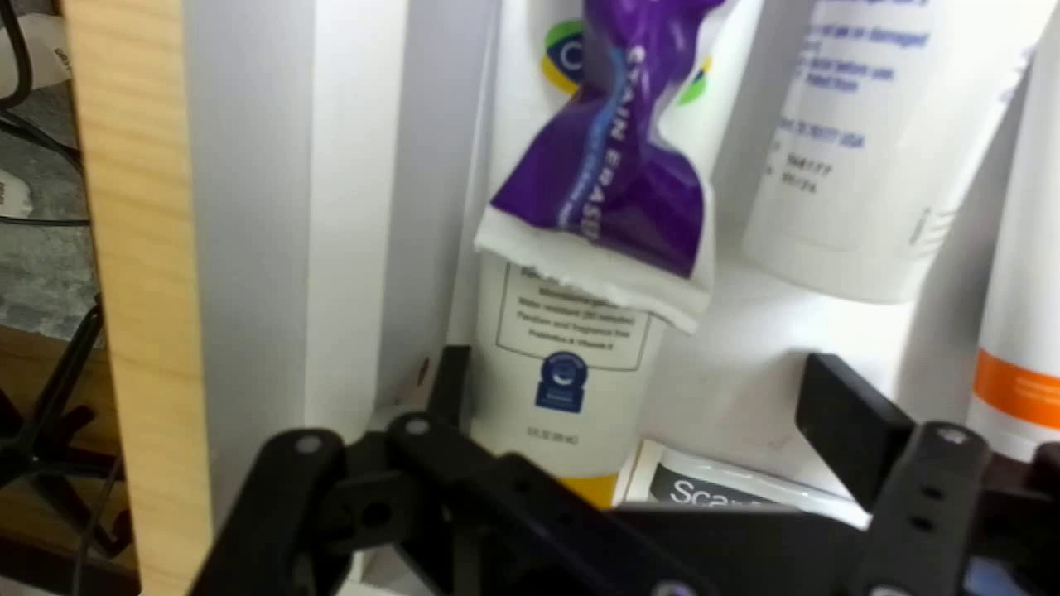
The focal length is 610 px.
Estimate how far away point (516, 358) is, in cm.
15.1
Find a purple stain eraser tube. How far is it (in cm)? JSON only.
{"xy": [621, 165], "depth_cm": 12.1}
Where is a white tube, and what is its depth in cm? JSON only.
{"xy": [571, 372], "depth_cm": 15.0}
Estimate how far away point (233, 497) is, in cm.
11.7
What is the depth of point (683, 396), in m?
0.17
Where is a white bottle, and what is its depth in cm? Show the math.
Position in the image: (869, 157)
Edge pixels: (793, 80), (978, 167)
Size in pixels = sqrt((978 - 793)^2 + (167 - 80)^2) = 204 px
True size: about 3.7 cm
Distance from the camera = focal length * true size / size in pixels = 610 * 3.7 / 204 = 11.1 cm
